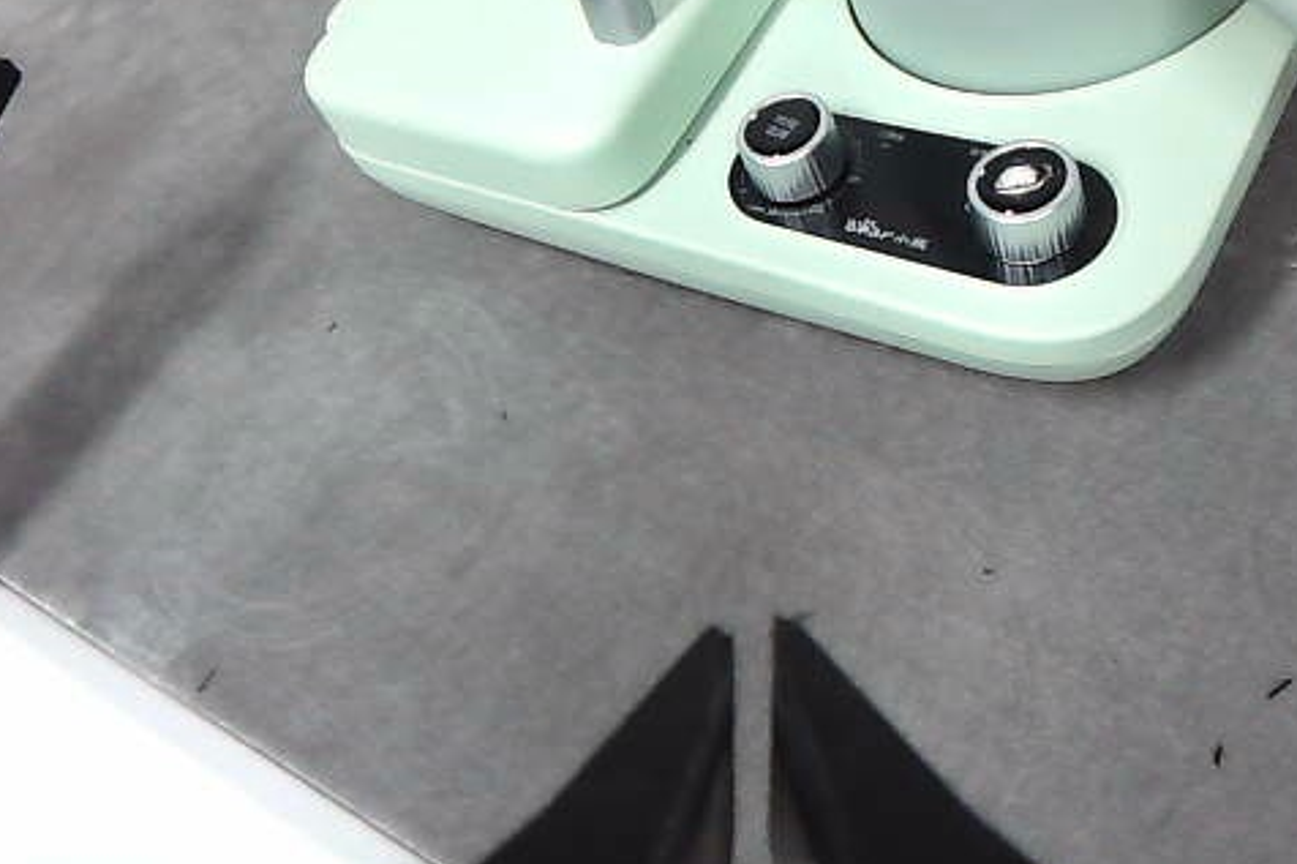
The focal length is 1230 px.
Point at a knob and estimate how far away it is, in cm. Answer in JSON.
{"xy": [788, 143], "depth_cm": 40.8}
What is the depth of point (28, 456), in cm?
54.7
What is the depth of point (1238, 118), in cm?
38.0
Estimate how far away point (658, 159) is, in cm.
44.1
